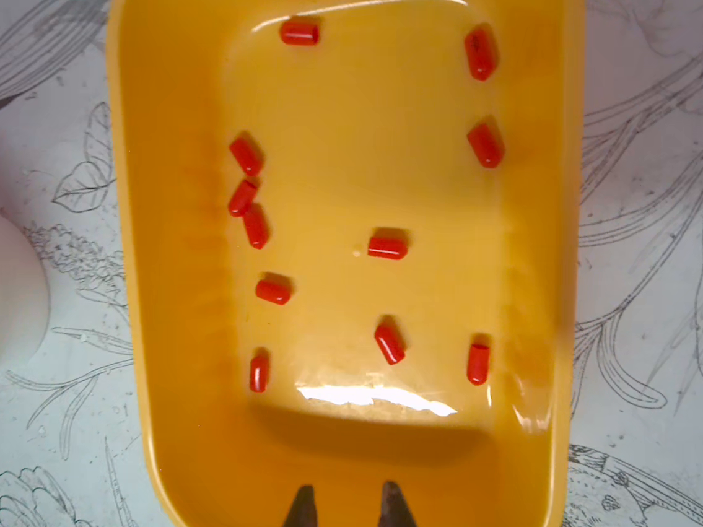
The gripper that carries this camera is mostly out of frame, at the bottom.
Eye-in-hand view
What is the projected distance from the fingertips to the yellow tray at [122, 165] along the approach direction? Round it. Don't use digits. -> four inches
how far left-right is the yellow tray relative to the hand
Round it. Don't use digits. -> left three inches
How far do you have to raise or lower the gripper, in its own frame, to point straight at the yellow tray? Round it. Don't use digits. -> up two inches
